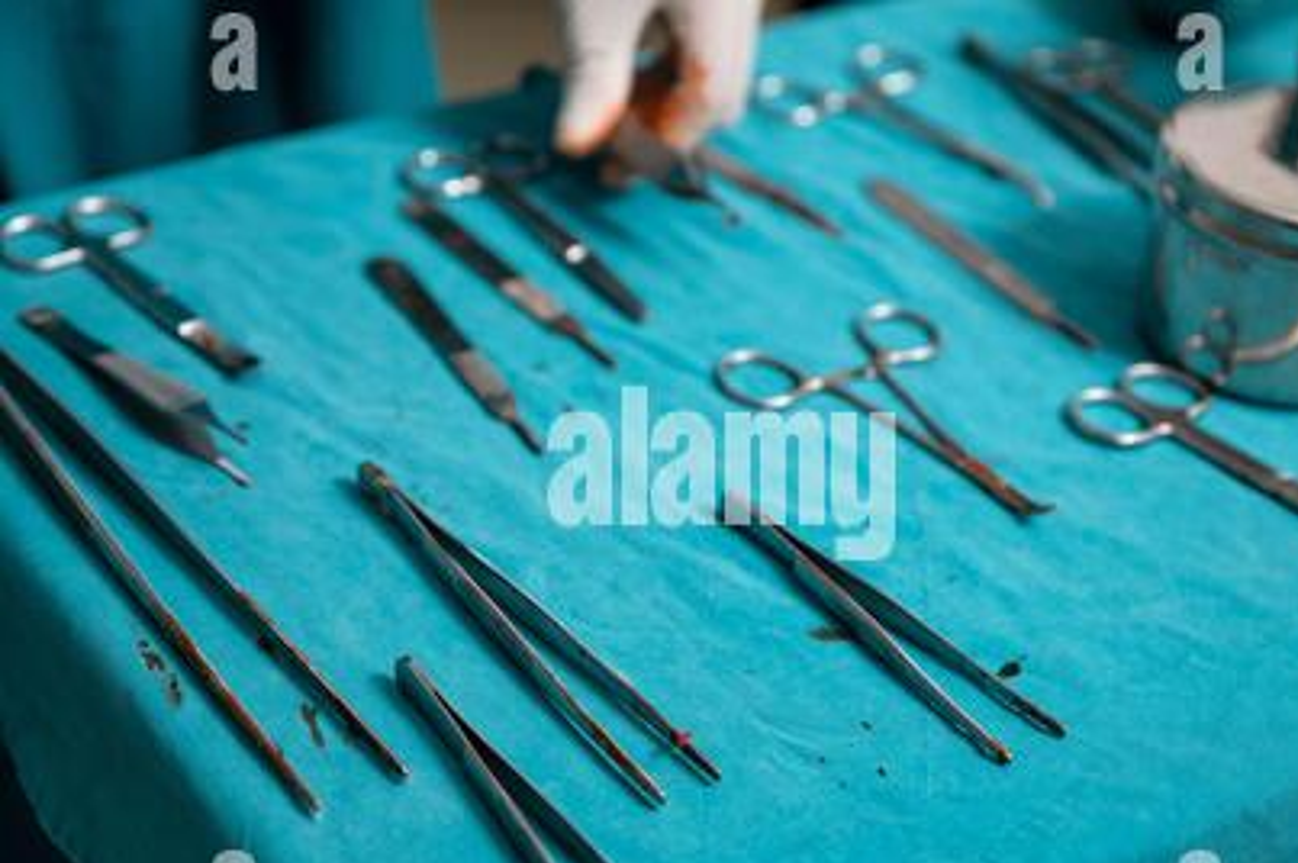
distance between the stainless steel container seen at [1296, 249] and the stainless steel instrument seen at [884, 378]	0.148m.
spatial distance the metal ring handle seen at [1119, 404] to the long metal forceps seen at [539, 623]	0.234m.
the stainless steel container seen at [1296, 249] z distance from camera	0.954m.
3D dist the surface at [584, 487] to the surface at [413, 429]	0.066m.
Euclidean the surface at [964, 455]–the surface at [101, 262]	0.324m.
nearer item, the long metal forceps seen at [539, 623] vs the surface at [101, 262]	The long metal forceps seen at [539, 623].
